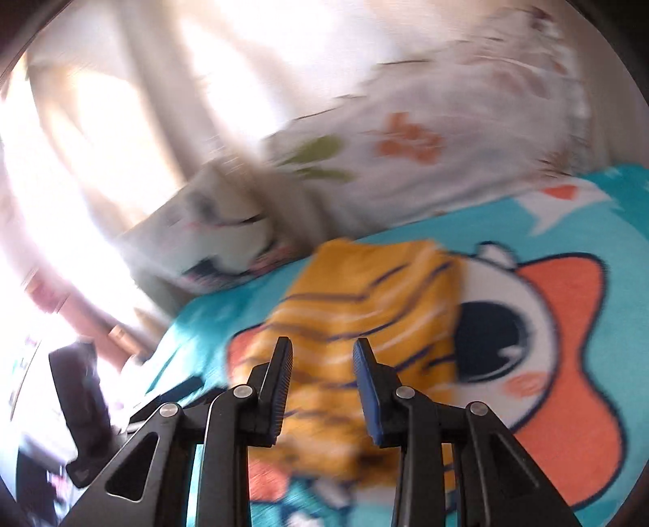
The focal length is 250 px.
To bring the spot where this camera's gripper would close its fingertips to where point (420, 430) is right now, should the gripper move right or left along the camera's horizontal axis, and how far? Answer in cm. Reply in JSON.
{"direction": "right", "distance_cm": 2.6}

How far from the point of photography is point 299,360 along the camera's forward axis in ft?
0.708

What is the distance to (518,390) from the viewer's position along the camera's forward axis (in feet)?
0.441

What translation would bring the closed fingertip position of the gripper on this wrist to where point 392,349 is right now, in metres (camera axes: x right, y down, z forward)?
(0.051, 0.015, 0.042)

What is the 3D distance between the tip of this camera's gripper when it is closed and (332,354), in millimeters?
74

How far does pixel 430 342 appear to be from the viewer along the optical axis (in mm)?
169

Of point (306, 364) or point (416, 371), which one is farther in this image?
point (306, 364)

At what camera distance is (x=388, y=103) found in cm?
23.4

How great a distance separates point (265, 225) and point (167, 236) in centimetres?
19.2

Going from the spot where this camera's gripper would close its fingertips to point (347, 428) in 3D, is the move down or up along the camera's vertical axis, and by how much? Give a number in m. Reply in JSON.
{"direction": "down", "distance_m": 0.066}

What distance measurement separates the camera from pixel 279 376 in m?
0.089

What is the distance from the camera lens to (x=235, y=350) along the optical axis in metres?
0.382

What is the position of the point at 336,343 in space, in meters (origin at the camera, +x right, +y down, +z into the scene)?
(0.014, 0.054, 0.201)

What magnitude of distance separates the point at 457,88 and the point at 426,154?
0.100 metres

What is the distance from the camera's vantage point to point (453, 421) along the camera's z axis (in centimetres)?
6.0

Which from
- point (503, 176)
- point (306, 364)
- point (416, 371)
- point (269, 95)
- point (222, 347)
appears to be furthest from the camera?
point (222, 347)

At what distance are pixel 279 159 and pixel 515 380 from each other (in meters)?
0.387

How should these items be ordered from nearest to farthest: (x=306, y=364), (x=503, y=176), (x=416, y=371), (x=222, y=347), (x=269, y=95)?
(x=416, y=371), (x=306, y=364), (x=503, y=176), (x=269, y=95), (x=222, y=347)

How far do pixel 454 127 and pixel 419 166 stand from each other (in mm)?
73

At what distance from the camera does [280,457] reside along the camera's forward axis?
16.7 cm

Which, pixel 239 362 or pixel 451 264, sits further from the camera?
pixel 239 362

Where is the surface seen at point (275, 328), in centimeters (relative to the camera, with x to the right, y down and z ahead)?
(-4.8, 5.3, 25.9)

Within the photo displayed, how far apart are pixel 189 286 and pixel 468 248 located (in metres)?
0.597

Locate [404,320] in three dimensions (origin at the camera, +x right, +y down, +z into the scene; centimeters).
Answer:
(6.6, 3.3, 18.8)

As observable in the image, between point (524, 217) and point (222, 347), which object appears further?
point (222, 347)

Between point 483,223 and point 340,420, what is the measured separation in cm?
28.8

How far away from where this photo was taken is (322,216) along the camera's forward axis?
0.441 meters
